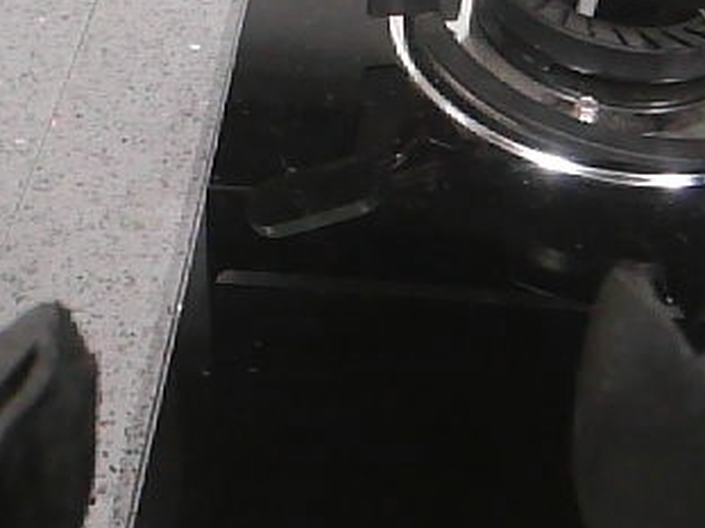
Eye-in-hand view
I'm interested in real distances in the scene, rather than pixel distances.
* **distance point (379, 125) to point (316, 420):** 124 mm
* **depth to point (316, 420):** 321 mm
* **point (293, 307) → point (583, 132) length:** 119 mm
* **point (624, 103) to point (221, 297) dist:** 159 mm
